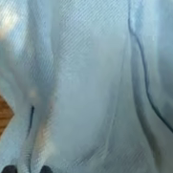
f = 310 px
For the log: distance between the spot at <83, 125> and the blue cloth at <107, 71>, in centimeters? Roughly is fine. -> Roughly 3cm
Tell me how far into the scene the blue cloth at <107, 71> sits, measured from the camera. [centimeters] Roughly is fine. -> Roughly 15cm
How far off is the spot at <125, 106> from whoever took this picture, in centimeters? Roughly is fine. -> Roughly 15cm
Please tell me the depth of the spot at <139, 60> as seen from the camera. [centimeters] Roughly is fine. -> Roughly 16cm
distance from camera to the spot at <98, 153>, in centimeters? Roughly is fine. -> Roughly 14cm
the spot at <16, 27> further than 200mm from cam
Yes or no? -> No
